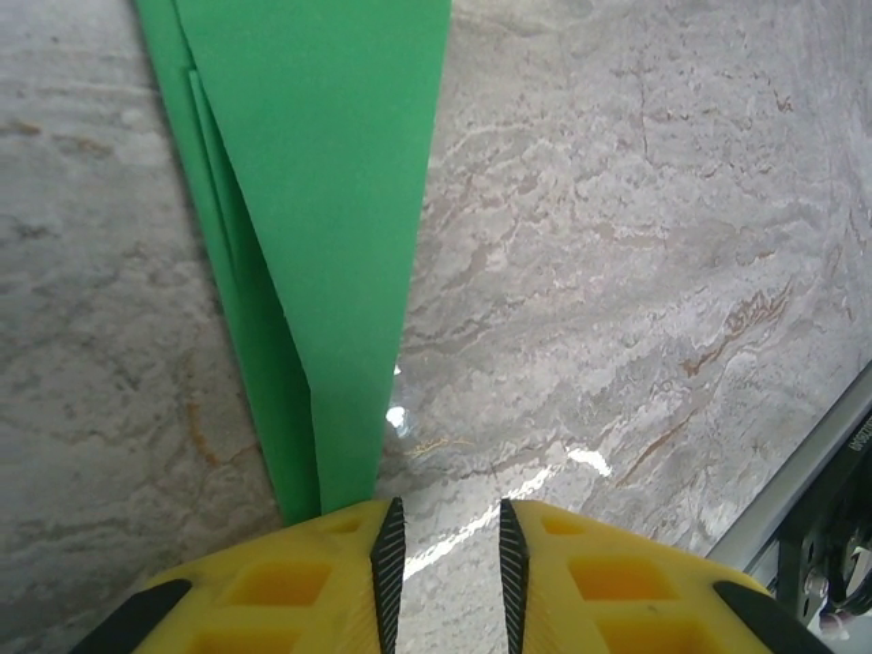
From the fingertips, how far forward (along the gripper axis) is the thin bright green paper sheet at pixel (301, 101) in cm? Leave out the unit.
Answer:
0.8
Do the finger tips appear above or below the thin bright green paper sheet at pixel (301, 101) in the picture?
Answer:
below
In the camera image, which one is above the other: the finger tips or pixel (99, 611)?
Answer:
the finger tips
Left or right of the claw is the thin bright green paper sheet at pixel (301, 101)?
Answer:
left
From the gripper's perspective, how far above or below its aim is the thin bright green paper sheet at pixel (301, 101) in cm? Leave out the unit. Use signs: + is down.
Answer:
-6.8
